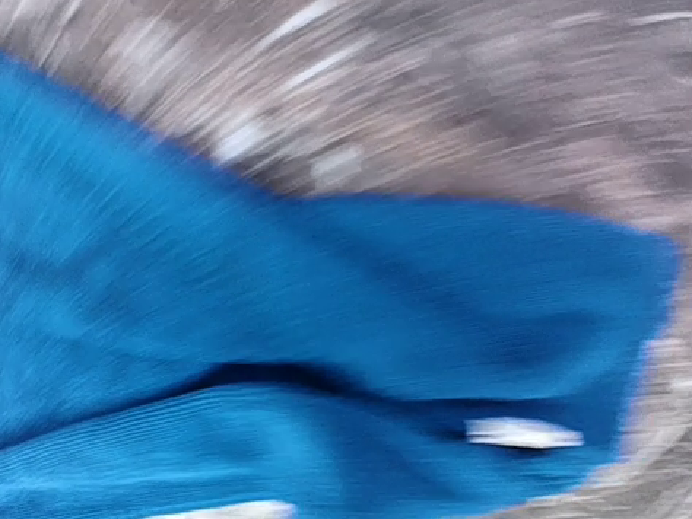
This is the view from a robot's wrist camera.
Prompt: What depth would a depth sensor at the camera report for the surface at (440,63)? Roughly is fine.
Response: ~15 centimetres

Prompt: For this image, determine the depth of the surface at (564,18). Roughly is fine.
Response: ~15 centimetres

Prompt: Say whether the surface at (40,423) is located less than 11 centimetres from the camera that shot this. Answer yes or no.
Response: no

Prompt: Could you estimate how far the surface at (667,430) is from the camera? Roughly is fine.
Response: ~17 centimetres

